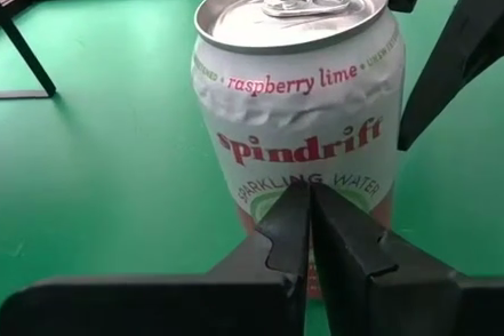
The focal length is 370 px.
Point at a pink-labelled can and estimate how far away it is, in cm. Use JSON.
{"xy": [300, 57], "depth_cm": 8.8}
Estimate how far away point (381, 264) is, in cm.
6.1
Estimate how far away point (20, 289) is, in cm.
19.0
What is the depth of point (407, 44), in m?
0.316
